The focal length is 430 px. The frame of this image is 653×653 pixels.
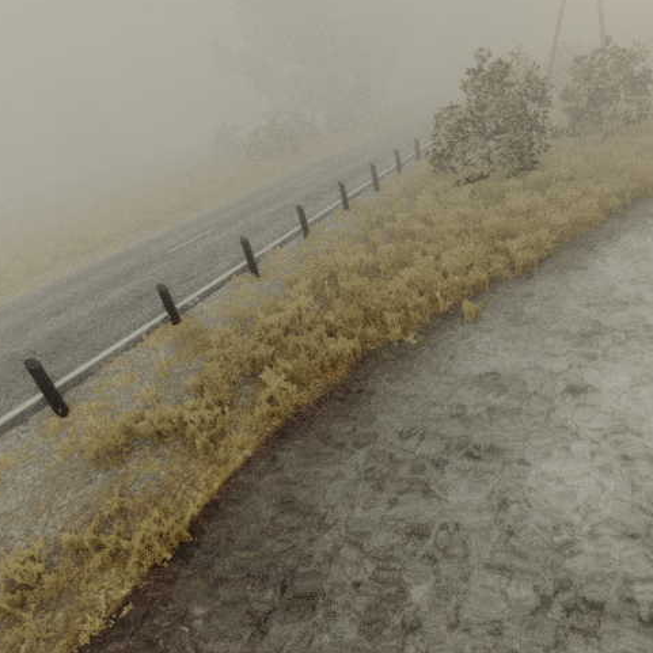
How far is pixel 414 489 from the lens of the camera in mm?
4762

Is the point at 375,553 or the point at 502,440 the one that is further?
the point at 502,440

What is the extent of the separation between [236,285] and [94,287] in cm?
455

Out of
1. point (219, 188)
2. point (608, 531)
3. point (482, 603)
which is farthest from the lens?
point (219, 188)

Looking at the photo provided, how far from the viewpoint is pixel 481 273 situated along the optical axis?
26.2ft

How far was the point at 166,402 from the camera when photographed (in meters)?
6.93

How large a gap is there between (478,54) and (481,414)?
11.8 meters

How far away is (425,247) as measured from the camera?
9.97m

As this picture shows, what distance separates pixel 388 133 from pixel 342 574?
101ft

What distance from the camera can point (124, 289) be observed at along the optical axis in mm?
11571

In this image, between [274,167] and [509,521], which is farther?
[274,167]

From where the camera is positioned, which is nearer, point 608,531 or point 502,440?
point 608,531

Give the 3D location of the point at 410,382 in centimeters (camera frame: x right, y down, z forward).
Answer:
(124, 80, 631)

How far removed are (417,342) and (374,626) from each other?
13.8 ft

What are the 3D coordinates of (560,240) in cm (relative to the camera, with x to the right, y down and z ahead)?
(516, -190, 923)

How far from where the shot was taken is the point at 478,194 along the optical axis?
12.4 m

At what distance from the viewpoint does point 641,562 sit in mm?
3639

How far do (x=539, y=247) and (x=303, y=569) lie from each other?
24.2 ft

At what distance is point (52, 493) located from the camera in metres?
5.73

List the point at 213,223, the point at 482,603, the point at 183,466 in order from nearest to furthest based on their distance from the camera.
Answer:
the point at 482,603 → the point at 183,466 → the point at 213,223

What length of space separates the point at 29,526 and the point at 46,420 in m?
2.36

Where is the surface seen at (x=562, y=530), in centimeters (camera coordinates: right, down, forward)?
(221, 189, 403)
